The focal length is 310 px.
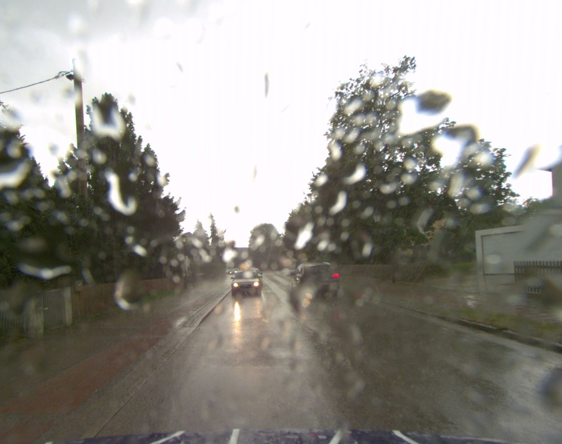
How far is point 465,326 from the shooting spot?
8.00 m

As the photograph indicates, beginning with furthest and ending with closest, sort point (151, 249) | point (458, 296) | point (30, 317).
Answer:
point (151, 249), point (458, 296), point (30, 317)

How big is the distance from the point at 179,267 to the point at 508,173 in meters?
22.2

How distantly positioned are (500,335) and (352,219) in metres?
17.9

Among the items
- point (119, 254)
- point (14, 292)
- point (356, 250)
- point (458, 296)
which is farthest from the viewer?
point (356, 250)

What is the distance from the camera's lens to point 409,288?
1801 cm

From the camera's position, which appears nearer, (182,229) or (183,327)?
(183,327)

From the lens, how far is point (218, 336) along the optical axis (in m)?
7.28

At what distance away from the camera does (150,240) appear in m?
16.5

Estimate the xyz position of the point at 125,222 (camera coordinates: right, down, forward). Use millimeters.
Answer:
(-7516, -37, 14205)

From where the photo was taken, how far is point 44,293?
7.87 m

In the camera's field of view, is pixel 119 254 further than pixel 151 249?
No

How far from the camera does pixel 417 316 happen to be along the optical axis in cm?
980

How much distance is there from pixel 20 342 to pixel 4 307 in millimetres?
883

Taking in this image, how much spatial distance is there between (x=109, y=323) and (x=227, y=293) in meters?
9.70

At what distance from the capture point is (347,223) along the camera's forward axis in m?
26.0

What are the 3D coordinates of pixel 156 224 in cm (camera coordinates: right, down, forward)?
(-720, 11, 1718)

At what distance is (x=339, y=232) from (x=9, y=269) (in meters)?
25.1

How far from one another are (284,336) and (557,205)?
22.7 m

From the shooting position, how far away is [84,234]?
26.9 ft

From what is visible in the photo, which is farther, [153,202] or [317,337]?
[153,202]

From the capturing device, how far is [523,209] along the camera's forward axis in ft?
203

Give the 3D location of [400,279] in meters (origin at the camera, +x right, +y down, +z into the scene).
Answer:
(6.75, 3.43, 19.05)
